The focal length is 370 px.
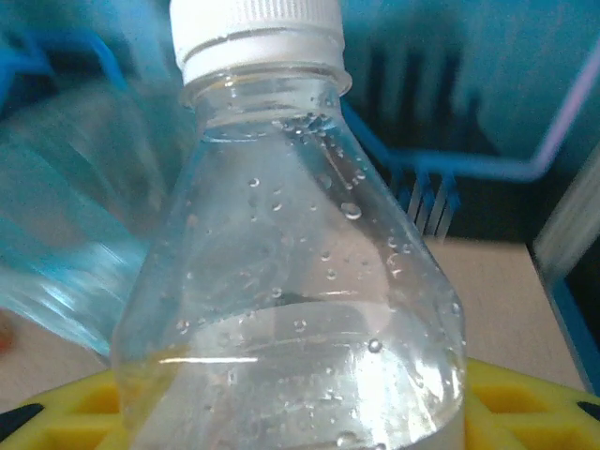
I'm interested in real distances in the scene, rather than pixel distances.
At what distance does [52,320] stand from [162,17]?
38.0 cm

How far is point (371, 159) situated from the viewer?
1.727 ft

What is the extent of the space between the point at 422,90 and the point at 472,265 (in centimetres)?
28.2

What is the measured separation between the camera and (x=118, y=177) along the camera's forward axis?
0.365 m

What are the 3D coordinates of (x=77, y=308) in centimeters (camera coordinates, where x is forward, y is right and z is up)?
(20.9, -12.9, -4.6)

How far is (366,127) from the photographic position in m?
0.495

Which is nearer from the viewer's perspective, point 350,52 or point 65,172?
point 65,172

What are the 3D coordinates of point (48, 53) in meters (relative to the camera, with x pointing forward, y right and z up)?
(0.488, -0.340, 0.235)

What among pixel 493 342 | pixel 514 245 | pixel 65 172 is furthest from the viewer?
pixel 514 245

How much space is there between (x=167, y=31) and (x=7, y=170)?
26.2 centimetres

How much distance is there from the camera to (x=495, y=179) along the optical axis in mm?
517

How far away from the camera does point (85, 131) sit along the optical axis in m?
0.347

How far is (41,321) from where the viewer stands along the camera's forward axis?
0.221 m

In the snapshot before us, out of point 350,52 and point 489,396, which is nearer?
point 489,396

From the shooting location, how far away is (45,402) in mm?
64

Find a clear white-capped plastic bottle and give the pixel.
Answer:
(300, 281)

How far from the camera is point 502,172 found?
508mm

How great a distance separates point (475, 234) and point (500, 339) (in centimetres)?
17.7
